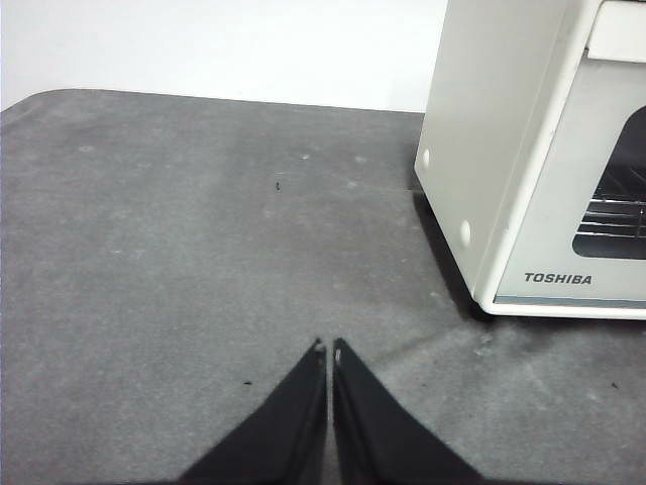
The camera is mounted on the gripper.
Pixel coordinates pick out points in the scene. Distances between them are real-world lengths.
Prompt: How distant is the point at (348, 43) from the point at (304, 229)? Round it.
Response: Approx. 36 cm

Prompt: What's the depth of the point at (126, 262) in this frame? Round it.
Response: Approx. 33 cm

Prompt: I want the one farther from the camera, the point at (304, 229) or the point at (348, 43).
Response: The point at (348, 43)

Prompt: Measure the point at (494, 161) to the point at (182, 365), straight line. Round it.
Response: Approx. 21 cm

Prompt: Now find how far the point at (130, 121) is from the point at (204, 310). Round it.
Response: Approx. 37 cm

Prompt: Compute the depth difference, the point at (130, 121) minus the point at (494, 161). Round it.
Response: Approx. 30 cm

